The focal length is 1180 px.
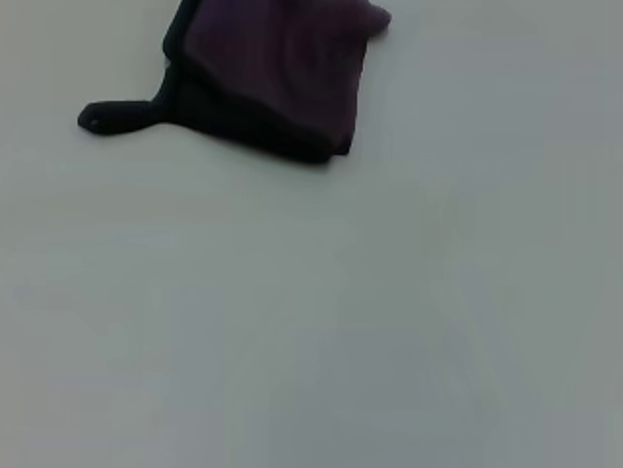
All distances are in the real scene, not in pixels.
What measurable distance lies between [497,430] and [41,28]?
0.311m

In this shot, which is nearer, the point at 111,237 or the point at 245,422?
the point at 245,422

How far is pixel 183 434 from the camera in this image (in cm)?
49.7

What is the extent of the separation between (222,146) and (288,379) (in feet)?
0.431

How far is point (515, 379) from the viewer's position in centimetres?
52.5

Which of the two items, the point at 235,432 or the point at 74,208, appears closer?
the point at 235,432

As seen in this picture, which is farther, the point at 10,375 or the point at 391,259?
the point at 391,259

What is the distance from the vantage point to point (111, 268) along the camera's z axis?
539 mm

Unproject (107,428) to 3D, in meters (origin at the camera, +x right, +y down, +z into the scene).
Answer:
(-0.086, 0.082, 0.496)

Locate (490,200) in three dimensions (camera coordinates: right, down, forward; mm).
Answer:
(87, -16, 578)

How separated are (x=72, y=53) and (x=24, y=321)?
0.519 ft

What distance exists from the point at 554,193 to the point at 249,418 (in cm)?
19.4

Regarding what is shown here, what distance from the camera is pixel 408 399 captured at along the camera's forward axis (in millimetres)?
515

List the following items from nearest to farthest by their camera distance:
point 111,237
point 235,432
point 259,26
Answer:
point 235,432
point 111,237
point 259,26

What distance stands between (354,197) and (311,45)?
0.084 metres

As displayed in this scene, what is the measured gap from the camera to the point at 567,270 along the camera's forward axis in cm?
56.0

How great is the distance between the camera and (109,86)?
59.8cm

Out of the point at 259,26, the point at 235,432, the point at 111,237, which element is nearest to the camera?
the point at 235,432

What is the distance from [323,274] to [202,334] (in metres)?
0.064

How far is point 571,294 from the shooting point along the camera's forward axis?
0.552 m

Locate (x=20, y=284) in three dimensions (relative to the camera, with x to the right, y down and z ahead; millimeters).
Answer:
(-132, 23, 531)

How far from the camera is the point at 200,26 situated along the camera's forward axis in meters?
0.591

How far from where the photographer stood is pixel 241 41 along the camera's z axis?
0.591 metres
